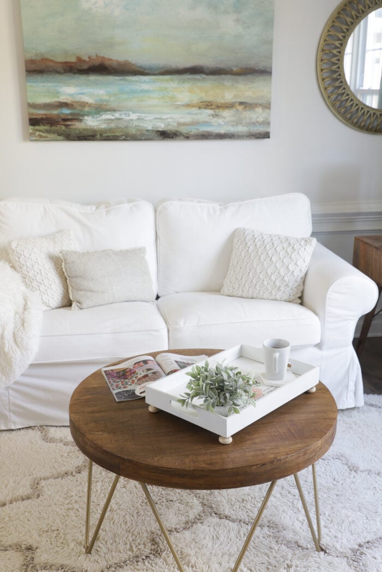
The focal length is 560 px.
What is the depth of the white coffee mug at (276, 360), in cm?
170.1
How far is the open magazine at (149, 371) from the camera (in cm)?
184.2
